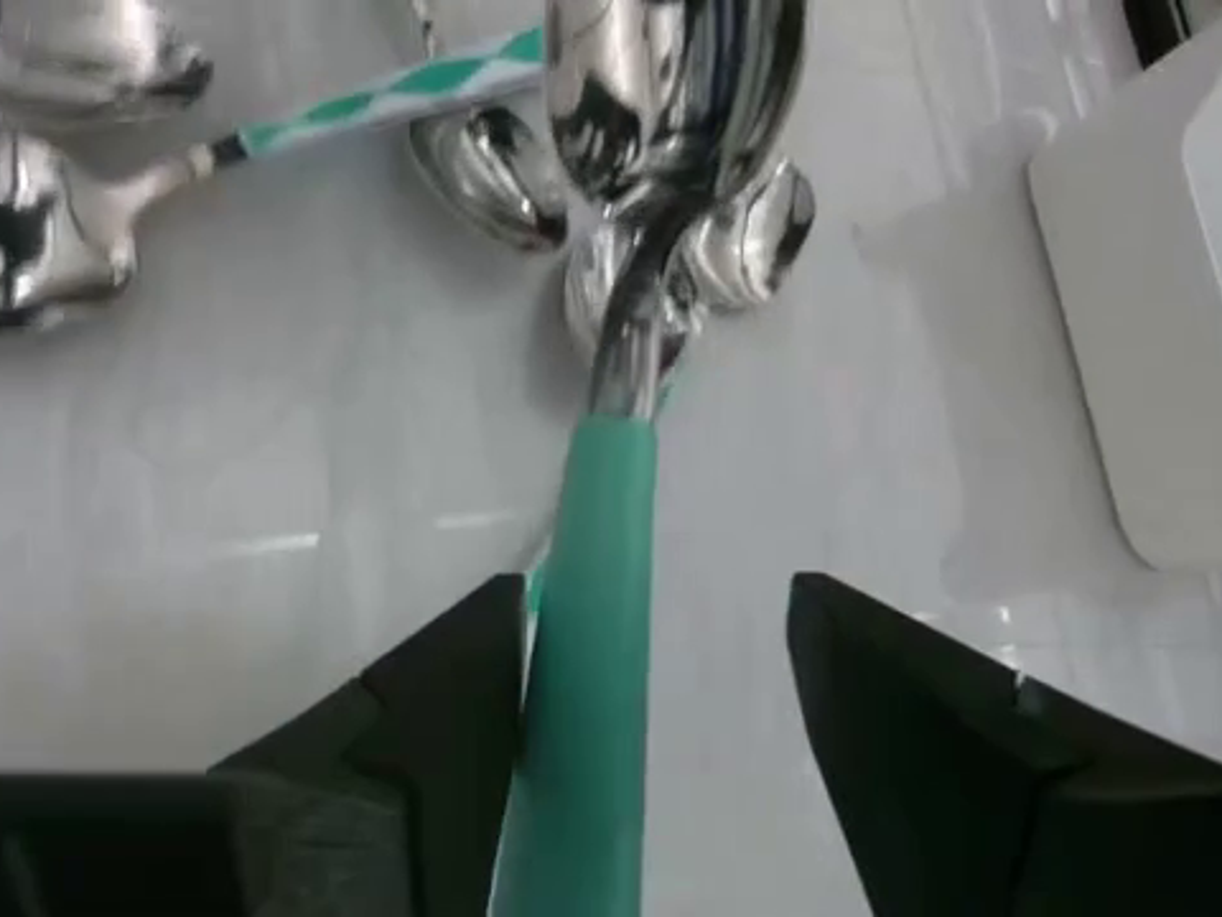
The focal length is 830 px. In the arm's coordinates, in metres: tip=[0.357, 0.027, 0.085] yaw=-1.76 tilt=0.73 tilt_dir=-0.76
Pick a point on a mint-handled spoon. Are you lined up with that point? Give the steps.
Mint-handled spoon: pixel (612, 485)
Where the gripper would land if lowered straight down: (448, 628)
Offset right in the picture ≈ -0.011 m (measured in the arm's xy plane; from this camera angle, the point appears right of the landing spot)
Offset up in the picture ≈ 0.014 m
Picture right, in the arm's axes = (cos(yaw), sin(yaw)) = (cos(-1.76), sin(-1.76)) = (-0.188, -0.982)
Picture up, in the arm's axes = (-sin(yaw), cos(yaw)) = (0.982, -0.188)
Move = offset right * picture right + offset up * picture up = -0.011 * (-0.188, -0.982) + 0.014 * (0.982, -0.188) = (0.016, 0.008) m
Goal = tip + move = (0.357, 0.027) + (0.016, 0.008) = (0.373, 0.035) m
Distance to move = sqrt(0.016^2 + 0.008^2) = 0.018 m
Lined up (within 0.02 m)? 0.018 < 0.02, so yes
